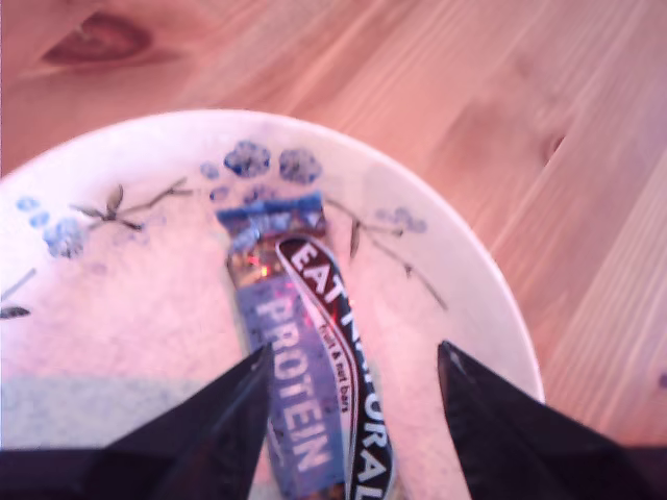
whether the surface at (x=524, y=209) is farther from the viewer than the surface at (x=263, y=135)
True or false?
Answer:
true
Judge whether the surface at (x=426, y=215) lies more than 16 in away from the camera. True or false?
Answer:
false
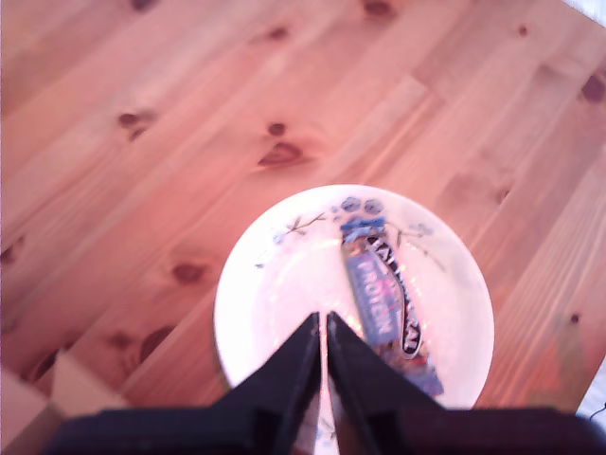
Judge whether the surface at (x=225, y=161) lies more than 6 in away from the camera. True or false?
Answer:
true
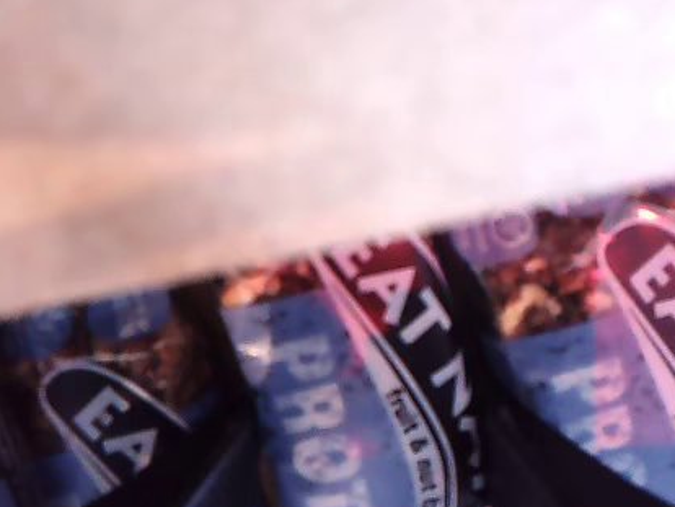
Judge whether the surface at (x=315, y=471) lies more than 2.8 in away from the camera. True or false?
Answer:
true
